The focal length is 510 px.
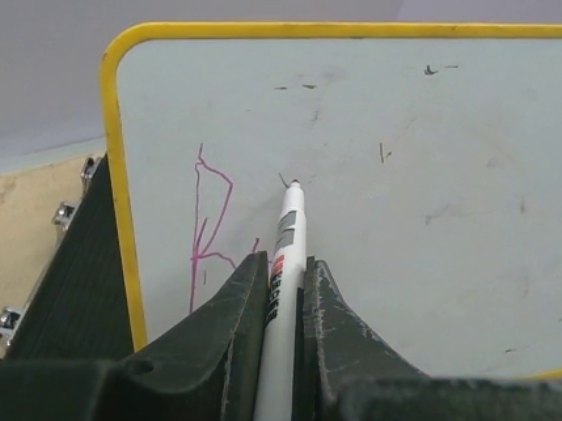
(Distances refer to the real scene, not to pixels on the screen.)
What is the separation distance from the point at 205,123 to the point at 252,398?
0.126 meters

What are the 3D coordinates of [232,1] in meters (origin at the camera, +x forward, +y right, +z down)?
(0.542, -0.052, -0.224)

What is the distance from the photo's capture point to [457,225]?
24.7 cm

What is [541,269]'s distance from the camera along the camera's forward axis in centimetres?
27.2

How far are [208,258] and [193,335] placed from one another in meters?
0.139

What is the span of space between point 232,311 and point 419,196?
15.7 cm

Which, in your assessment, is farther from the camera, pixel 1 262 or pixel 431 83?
pixel 1 262

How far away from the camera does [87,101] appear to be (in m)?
0.506

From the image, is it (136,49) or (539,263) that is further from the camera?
(539,263)

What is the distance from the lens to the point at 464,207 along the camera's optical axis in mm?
244

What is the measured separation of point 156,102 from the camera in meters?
0.194

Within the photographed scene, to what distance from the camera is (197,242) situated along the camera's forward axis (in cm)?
22.1

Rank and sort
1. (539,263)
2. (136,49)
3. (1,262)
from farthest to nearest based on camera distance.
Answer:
(1,262)
(539,263)
(136,49)

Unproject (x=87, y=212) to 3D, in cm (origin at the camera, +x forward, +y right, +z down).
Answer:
(36.6, -13.5, 0.1)

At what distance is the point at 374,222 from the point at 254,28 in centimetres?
10.3

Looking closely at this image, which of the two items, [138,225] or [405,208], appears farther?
[405,208]

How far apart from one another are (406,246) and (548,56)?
108 mm

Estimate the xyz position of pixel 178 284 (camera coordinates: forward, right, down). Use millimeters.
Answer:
(227, -44, 32)

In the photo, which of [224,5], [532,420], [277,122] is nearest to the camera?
[532,420]

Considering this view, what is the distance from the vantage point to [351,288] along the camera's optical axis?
0.249 m

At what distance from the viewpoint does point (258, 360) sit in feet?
0.355

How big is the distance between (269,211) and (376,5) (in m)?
0.606

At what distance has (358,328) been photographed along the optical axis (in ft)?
0.312
